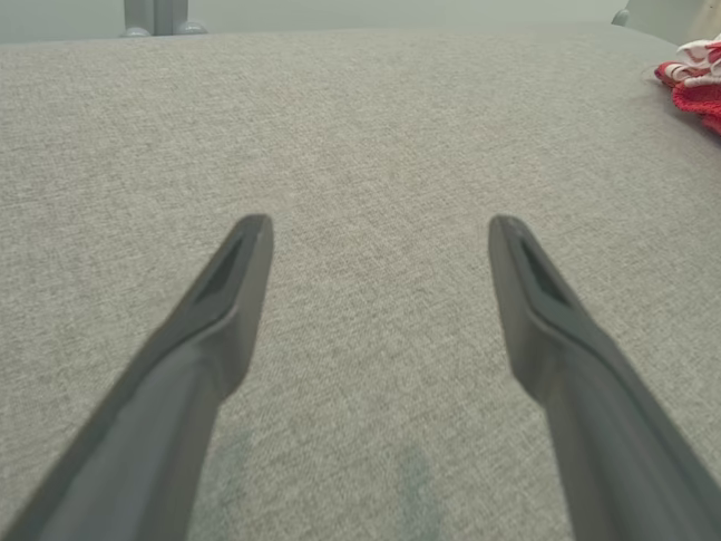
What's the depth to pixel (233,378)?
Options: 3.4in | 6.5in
3.4in
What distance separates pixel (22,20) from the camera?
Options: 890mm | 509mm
509mm
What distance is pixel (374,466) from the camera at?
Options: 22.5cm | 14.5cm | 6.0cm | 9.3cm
14.5cm
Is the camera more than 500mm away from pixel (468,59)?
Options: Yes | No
No
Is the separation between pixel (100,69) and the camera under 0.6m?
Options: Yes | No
Yes
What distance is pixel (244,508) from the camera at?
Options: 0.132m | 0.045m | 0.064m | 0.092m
0.132m
